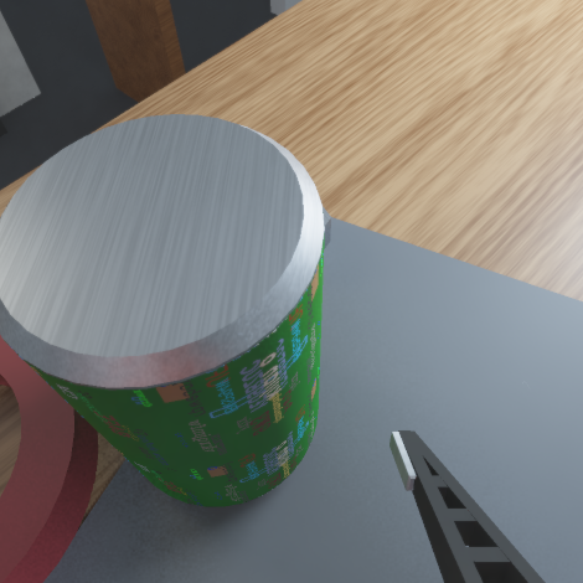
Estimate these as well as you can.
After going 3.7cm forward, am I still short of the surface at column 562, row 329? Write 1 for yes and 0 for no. 1
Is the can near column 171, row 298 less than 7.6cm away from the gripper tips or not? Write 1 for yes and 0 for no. 1
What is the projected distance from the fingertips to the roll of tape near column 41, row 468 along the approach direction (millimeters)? 26mm
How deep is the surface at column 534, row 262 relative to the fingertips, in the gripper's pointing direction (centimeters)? 10.3cm
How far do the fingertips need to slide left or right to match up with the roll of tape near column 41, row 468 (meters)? 0.054m left
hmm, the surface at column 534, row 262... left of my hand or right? right
